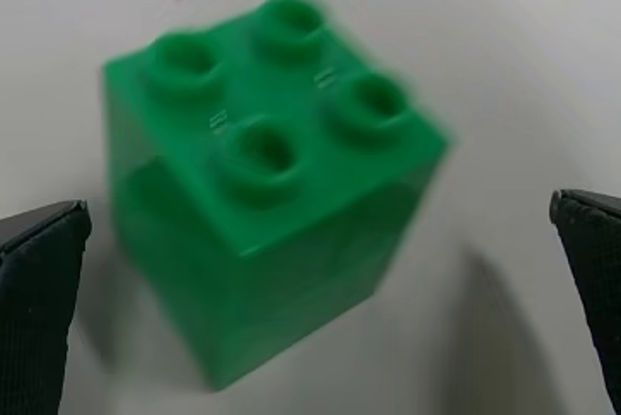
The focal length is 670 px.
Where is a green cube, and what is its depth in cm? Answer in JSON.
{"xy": [273, 161], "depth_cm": 8.2}
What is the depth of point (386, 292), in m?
0.114
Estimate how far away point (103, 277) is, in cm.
11.2
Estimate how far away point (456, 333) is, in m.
0.110
